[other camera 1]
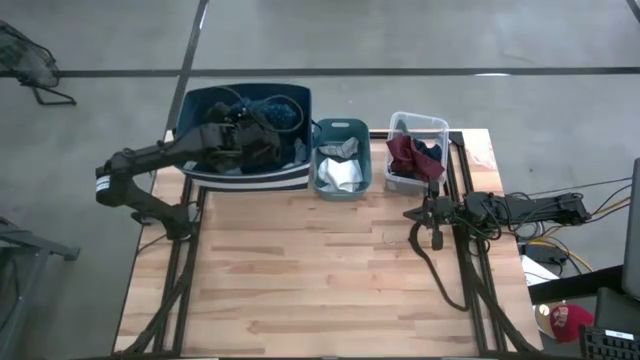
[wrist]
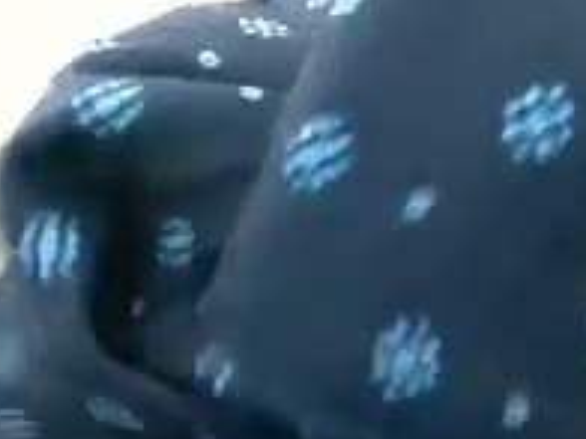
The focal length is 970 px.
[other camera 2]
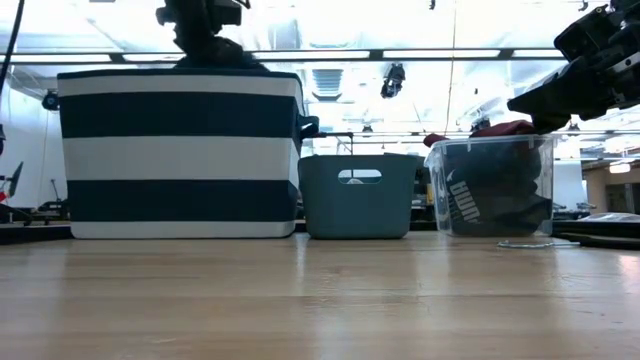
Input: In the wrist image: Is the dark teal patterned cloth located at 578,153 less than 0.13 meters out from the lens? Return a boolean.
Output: true
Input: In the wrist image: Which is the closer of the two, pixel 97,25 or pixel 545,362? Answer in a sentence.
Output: The closer one is pixel 545,362.
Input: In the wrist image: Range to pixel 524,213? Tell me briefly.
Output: Depth: 0.080 meters.
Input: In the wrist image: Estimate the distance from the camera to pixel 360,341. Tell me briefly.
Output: Estimated at 0.080 meters.
